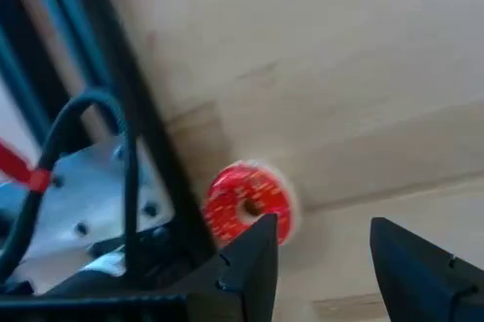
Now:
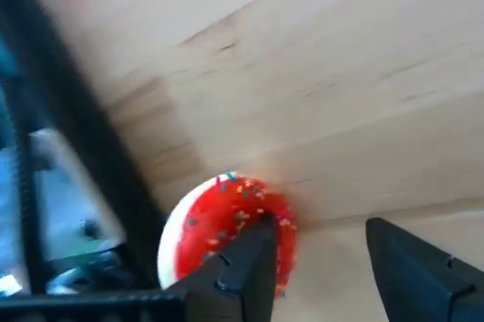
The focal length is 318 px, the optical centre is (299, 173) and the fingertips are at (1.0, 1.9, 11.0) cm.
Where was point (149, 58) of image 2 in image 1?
[205, 89]
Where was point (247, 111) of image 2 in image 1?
[273, 123]
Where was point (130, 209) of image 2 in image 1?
[177, 196]
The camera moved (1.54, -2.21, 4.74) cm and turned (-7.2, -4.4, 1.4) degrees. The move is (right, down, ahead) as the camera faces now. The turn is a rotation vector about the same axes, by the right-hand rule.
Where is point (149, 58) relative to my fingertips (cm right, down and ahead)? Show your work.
Same point in image 1: (205, 89)
Lens distortion: small
Without the rotation = (205, 89) rotated by (7.2, 4.4, -1.4) degrees = (225, 49)
Shift in x = 225 - 149 = 76 px
Pixels from centre = 225 - 299 = -74 px
Depth = (focal length * move right - pixels from centre * move ahead) / shift = (318 * 1.54 - (-74) * 4.74) / 76 = (489.72 - (-350.76)) / 76 = 840.48 / 76 = 11.1 cm
Right of the camera = (x - centre x) * depth / focal length = (149 - 299) * 11.1 / 318 = -5.2 cm
Down from the camera = (y - centre y) * depth / focal length = (58 - 173) * 11.1 / 318 = -4.0 cm
Offset = (right, down, depth) - fingertips = (-5.2, -4.0, 11.1) - (1.0, 1.9, 11.0) = (-6.2, -5.9, 0.1) cm
Would the fingertips close on that exact spot? no
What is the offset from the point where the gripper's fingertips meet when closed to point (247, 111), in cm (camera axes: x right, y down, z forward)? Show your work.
Same point in image 1: (273, 123)
Lens distortion: small
Without the rotation = (273, 123) rotated by (7.2, 4.4, -1.4) degrees = (295, 82)
Shift in x = 295 - 247 = 48 px
Pixels from centre = 295 - 299 = -4 px
Depth = (focal length * move right - pixels from centre * move ahead) / shift = (318 * 1.54 - (-4) * 4.74) / 48 = (489.72 - (-18.96)) / 48 = 508.68 / 48 = 10.6 cm
Right of the camera = (x - centre x) * depth / focal length = (247 - 299) * 10.6 / 318 = -1.7 cm
Down from the camera = (y - centre y) * depth / focal length = (111 - 173) * 10.6 / 318 = -2.1 cm
Offset = (right, down, depth) - fingertips = (-1.7, -2.1, 10.6) - (1.0, 1.9, 11.0) = (-2.7, -4.0, -0.4) cm
Would the fingertips close on that exact spot? no
